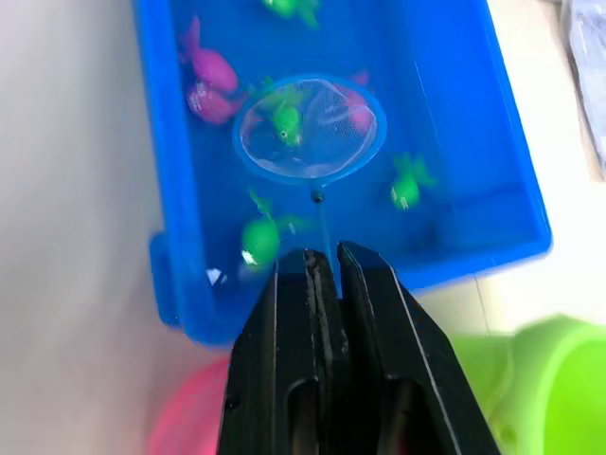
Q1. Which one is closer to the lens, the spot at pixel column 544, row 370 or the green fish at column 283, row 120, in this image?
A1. the spot at pixel column 544, row 370

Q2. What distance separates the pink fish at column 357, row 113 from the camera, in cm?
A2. 18.8 cm

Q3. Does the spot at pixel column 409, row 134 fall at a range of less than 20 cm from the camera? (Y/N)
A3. N

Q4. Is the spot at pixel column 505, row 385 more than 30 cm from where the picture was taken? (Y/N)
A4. N

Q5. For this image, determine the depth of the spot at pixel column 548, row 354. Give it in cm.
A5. 14.8 cm

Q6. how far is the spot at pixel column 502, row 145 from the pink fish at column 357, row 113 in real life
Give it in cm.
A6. 9.7 cm

